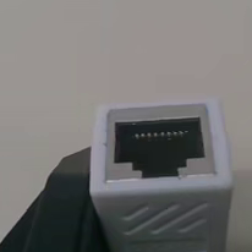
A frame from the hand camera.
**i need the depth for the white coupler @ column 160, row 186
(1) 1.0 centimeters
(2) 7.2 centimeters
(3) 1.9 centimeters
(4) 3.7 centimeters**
(2)

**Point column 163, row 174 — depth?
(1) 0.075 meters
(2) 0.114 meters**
(1)

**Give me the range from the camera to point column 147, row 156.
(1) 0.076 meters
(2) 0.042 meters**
(1)

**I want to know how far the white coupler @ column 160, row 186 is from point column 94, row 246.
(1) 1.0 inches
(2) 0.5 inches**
(2)

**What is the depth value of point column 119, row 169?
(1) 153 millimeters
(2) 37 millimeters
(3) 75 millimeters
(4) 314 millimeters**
(3)

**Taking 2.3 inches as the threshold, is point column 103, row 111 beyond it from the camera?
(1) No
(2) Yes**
(2)

